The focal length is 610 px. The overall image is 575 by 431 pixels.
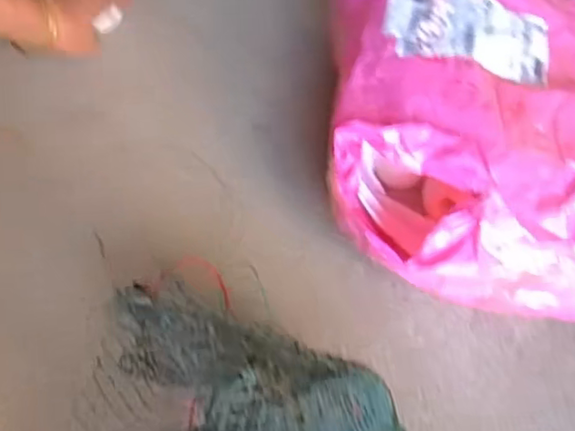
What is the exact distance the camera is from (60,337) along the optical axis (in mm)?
496

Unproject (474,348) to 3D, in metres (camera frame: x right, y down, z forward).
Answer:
(0.151, 0.107, 0.495)

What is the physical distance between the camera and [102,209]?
1.840 feet

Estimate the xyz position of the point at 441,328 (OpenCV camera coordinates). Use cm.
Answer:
(12.6, 9.3, 50.2)

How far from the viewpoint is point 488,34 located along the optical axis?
0.483 metres

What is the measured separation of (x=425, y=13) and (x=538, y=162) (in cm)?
15.1

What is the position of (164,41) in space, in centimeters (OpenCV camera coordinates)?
(-14.0, -19.9, 69.5)

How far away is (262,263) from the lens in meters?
0.530

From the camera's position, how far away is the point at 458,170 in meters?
0.431

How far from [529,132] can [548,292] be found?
0.396 ft

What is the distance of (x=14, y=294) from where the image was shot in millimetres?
511

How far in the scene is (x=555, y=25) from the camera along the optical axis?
0.516 meters

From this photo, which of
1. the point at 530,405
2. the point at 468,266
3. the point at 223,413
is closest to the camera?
the point at 223,413

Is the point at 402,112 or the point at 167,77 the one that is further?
the point at 167,77

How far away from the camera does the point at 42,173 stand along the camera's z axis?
0.574 metres

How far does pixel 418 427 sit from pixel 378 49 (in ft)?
0.964

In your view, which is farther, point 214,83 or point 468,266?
point 214,83

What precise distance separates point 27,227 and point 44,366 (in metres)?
0.130

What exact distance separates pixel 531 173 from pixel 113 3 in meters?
0.431

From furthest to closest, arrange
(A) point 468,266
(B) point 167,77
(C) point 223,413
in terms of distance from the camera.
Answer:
(B) point 167,77
(A) point 468,266
(C) point 223,413

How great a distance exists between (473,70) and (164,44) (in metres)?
0.374

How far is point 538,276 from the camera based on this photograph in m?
0.447

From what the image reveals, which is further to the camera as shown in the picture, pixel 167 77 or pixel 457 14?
pixel 167 77
